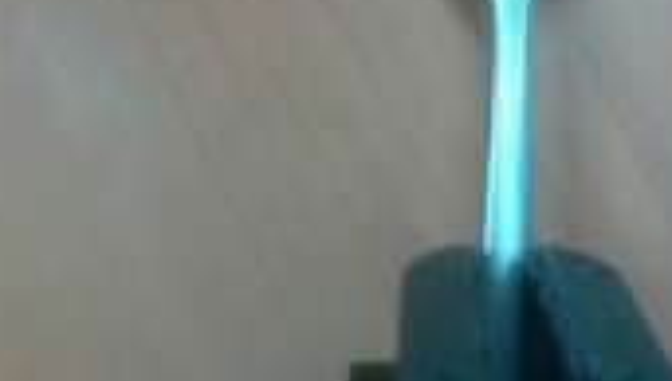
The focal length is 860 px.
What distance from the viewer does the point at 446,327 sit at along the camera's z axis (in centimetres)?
8.1

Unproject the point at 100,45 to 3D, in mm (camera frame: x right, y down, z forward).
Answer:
(-36, -22, 140)

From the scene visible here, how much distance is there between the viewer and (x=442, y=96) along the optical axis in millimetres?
121

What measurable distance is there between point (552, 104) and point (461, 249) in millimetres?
28

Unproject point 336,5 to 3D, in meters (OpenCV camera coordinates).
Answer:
(0.000, -0.027, 0.128)

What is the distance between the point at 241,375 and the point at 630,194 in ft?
0.20

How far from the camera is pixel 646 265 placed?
110 mm

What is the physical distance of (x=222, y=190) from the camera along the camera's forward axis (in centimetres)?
13.1

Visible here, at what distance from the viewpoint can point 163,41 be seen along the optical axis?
0.447ft

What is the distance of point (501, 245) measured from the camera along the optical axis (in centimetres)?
10.1

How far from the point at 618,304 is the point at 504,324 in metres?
0.01

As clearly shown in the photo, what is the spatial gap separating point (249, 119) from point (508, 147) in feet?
0.13

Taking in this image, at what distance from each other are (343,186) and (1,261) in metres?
0.06

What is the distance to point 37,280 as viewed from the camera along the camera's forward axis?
0.14 m

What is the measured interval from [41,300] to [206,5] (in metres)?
0.05

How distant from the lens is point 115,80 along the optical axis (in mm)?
138

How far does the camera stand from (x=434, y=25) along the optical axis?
123 millimetres

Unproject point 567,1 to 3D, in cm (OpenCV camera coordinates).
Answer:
(3.2, -2.6, 11.6)
